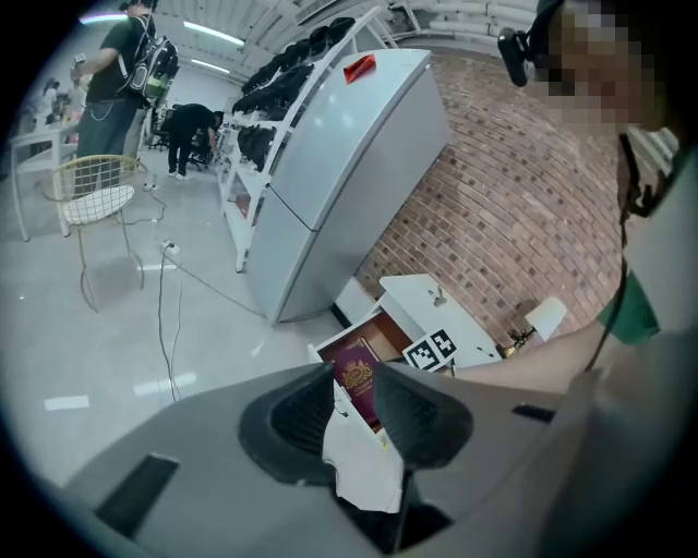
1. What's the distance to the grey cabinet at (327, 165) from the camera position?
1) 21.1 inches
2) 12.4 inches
1
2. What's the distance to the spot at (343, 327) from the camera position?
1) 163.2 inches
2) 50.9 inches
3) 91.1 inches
2
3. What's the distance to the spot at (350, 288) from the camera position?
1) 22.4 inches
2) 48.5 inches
2
